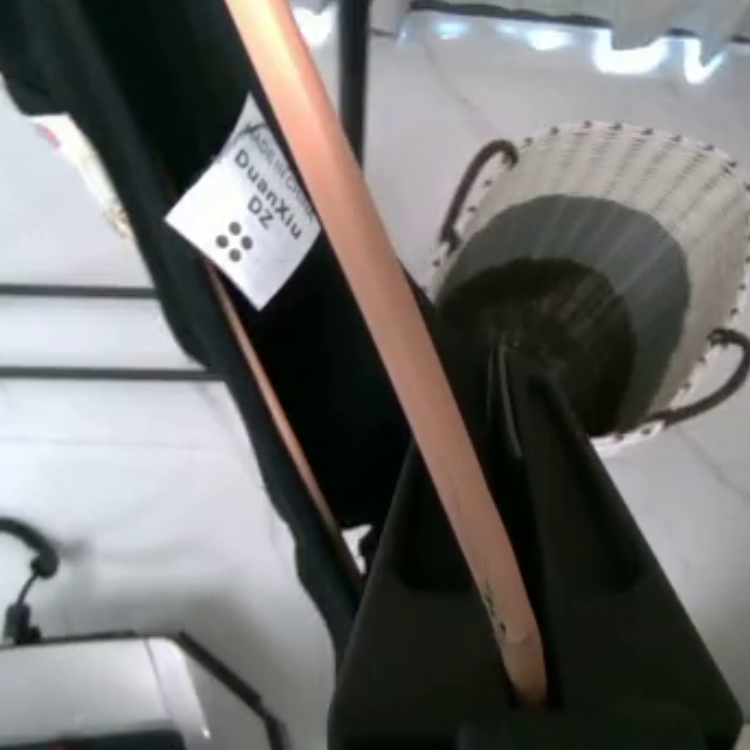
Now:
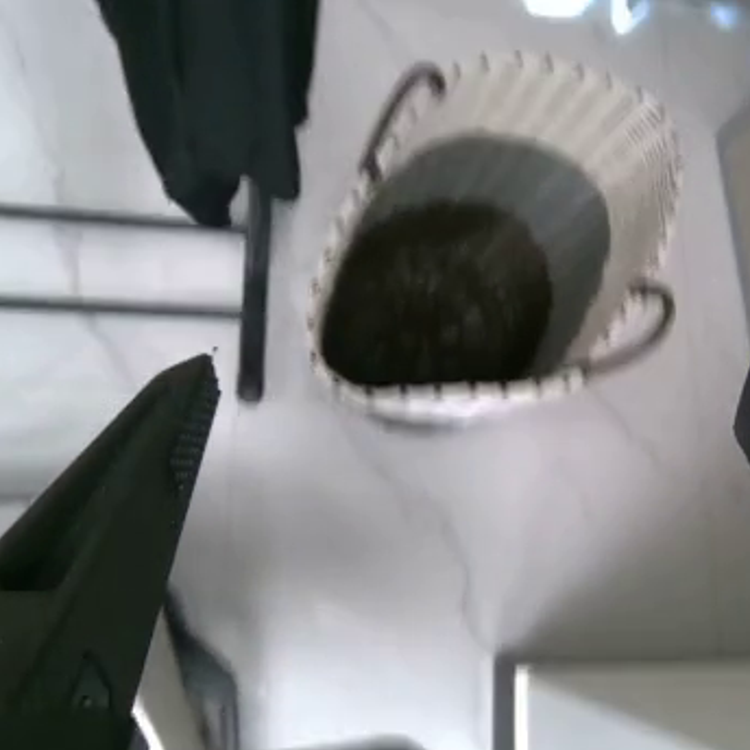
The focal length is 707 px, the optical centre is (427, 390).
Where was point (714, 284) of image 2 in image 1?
out of view
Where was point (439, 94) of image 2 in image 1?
[512, 166]
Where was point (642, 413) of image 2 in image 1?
[737, 460]
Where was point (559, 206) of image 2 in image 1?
[636, 258]
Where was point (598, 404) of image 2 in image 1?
[690, 455]
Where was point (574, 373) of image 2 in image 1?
[656, 425]
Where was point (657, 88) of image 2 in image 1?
[734, 135]
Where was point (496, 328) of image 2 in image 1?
[581, 381]
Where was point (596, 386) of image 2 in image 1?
[685, 436]
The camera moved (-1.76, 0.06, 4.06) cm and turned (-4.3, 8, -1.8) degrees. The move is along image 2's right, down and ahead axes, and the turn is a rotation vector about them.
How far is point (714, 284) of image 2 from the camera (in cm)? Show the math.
Same point in image 1: out of view, so can't triangulate
Estimated depth ≈ 133.3 cm
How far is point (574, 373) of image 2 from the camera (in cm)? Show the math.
Same point in image 1: (656, 425)
Lens distortion: small
Without the rotation = (656, 425) rotated by (4.3, -8, 1.8) degrees = (550, 377)
Disparity in x = 550 − 574 = -24 px
Pixels from centre = 550 − 427 = 123 px
Depth = (focal length × move right − pixels from centre × move ahead) ÷ disparity = (707 × (-1.76) − 123 × 4.06) ÷ (-24) = (-1244.32 − 499.38) ÷ (-24) = -1743.7 ÷ (-24) = 72.7 cm
